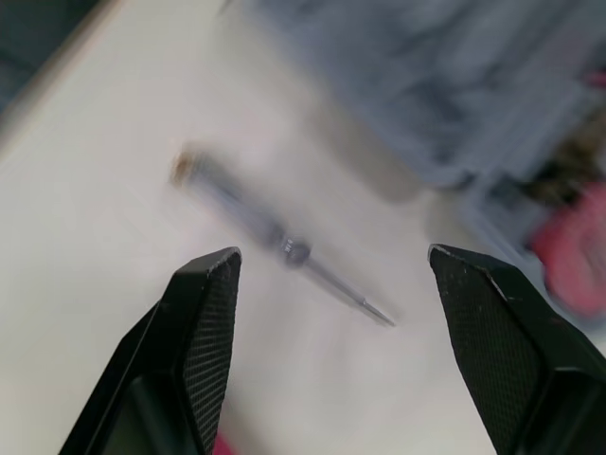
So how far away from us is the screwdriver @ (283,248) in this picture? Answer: Around 169 mm
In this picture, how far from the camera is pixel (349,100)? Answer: Around 152 mm
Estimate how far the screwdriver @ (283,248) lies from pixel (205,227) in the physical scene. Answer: Around 35 mm
